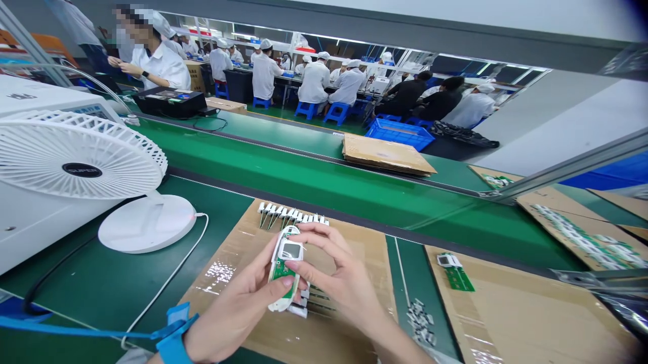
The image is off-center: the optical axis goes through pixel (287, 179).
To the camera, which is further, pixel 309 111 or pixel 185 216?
pixel 309 111

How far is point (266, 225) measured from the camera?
15.05 inches

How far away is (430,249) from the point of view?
0.396 meters

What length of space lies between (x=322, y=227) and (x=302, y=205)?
246 millimetres

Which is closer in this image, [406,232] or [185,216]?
[185,216]

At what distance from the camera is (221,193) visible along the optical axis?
457 mm

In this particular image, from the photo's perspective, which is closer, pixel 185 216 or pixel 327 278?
pixel 327 278

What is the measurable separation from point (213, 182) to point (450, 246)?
694 millimetres

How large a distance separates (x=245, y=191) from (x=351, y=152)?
0.480 m

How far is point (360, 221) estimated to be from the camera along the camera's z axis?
43.8cm

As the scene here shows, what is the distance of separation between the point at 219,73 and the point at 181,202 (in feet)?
14.885

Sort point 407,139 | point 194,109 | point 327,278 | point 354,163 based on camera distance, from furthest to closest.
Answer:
point 407,139 → point 194,109 → point 354,163 → point 327,278

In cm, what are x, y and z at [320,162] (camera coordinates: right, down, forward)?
(14.0, -9.8, 67.0)

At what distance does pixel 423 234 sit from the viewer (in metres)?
0.442

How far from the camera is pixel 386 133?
1.666m

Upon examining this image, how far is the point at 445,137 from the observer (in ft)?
5.244

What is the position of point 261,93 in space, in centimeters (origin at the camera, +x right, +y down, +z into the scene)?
(-53.6, -241.0, 330.3)

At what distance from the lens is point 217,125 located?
846 millimetres

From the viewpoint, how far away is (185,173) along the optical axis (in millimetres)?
509

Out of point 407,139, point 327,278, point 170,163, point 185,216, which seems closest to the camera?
point 327,278

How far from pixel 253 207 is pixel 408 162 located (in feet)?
2.204

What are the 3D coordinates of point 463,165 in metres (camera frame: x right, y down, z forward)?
(1.084, -0.124, 0.969)

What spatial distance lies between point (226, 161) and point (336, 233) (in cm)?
52.2
